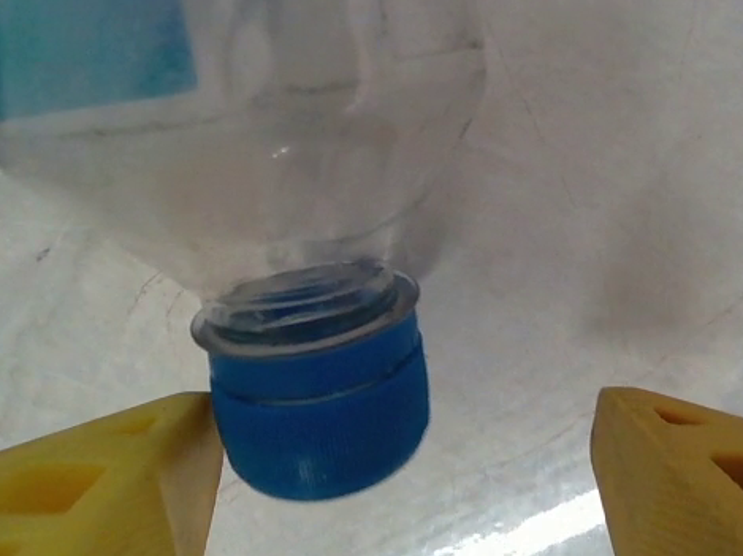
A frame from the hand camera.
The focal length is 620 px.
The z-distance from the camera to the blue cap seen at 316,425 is 7.6 centimeters.
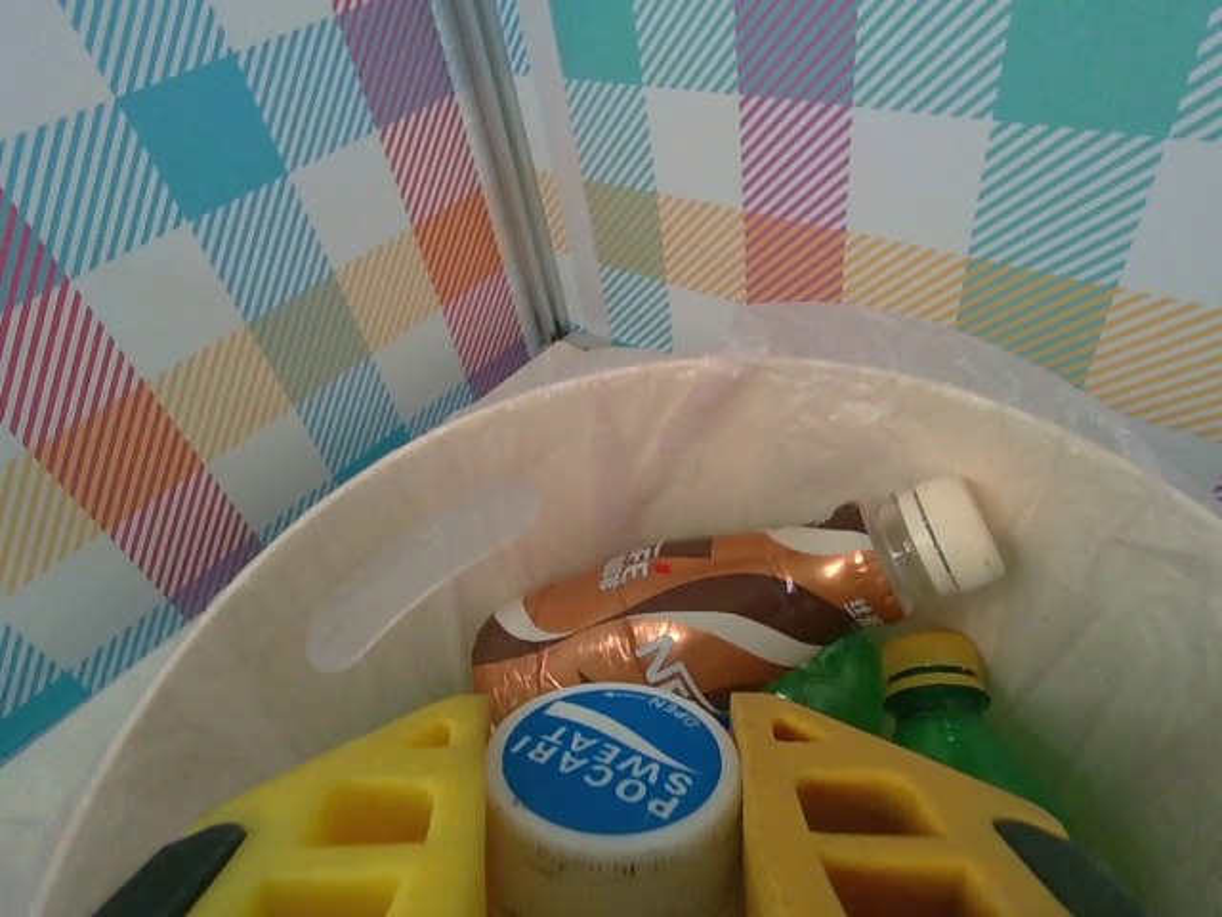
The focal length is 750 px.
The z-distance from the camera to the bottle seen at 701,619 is 21.7 centimeters.
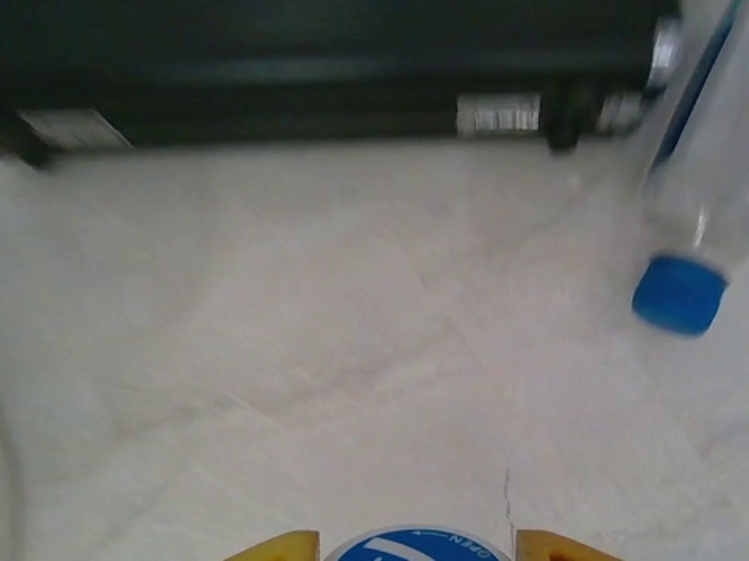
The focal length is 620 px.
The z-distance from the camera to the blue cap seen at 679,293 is 22.9 centimeters.
